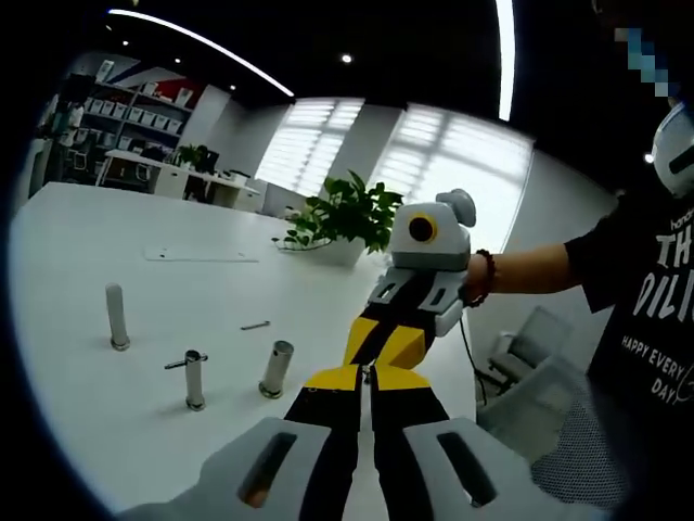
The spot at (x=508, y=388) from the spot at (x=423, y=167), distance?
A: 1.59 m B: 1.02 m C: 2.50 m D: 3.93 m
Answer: C: 2.50 m
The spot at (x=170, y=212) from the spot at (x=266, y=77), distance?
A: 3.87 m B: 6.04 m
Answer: A: 3.87 m
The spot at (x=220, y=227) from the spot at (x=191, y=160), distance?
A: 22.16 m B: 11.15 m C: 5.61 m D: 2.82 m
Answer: D: 2.82 m
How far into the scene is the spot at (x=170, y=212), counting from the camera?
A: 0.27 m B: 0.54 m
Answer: B: 0.54 m
